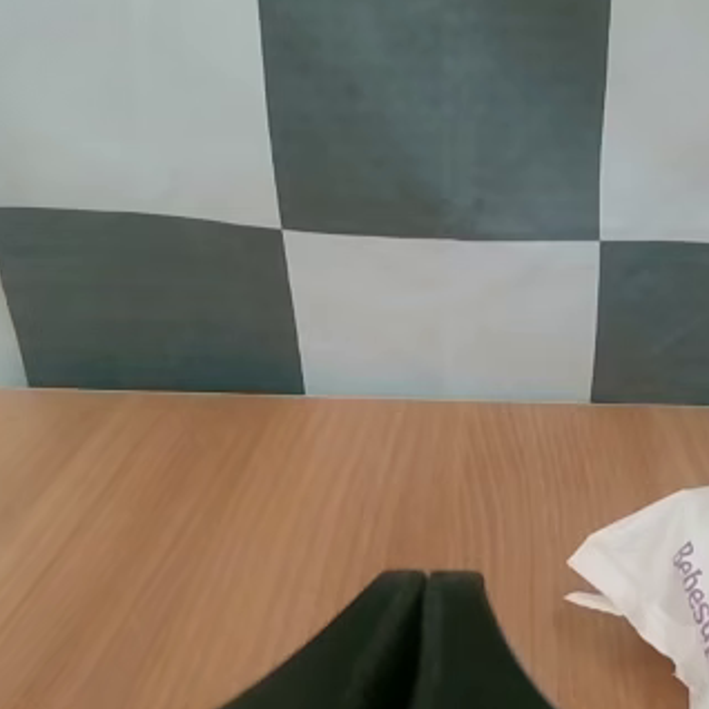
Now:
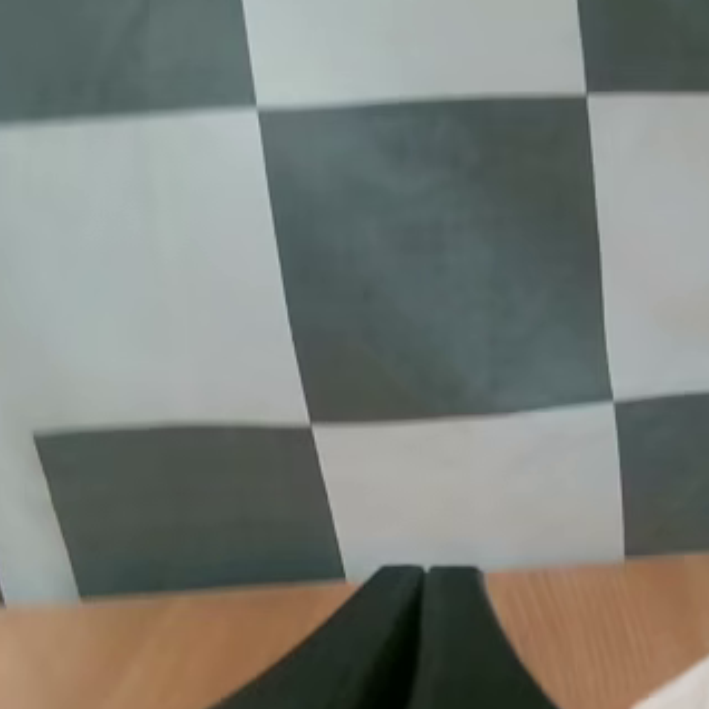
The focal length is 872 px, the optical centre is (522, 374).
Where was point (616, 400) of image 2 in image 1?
[603, 238]
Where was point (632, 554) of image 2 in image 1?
[597, 399]
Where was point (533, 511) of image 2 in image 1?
[504, 344]
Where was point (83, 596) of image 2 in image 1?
[32, 382]
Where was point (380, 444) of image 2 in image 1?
[352, 257]
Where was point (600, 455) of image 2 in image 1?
[579, 294]
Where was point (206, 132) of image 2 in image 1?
out of view
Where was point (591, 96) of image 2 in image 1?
out of view
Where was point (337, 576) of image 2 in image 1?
[297, 391]
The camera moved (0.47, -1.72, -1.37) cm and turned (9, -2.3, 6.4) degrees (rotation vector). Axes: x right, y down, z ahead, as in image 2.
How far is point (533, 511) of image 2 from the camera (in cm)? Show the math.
Same point in image 1: (504, 344)
Lens distortion: small
Without the rotation = (504, 344) rotated by (-9, 2.3, -6.4) degrees = (543, 482)
Disparity in y = 482 - 511 = -29 px
Pixels from centre = 482 - 374 = 108 px
Depth = (focal length · move down - pixels from centre · move ahead) / disparity = (872 · (-1.72) - 108 · (-1.37)) / (-29) = (-1499.84 - (-147.96)) / (-29) = -1351.88 / (-29) = 46.6 cm
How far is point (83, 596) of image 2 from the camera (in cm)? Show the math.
Same point in image 1: (32, 382)
Lens distortion: small
Without the rotation = (32, 382) rotated by (-9, 2.3, -6.4) degrees = (80, 571)
Disparity in y = 571 - 596 = -25 px
Pixels from centre = 571 - 374 = 197 px
Depth = (focal length · move down - pixels from centre · move ahead) / disparity = (872 · (-1.72) - 197 · (-1.37)) / (-25) = (-1499.84 - (-269.89)) / (-25) = -1229.95 / (-25) = 49.2 cm
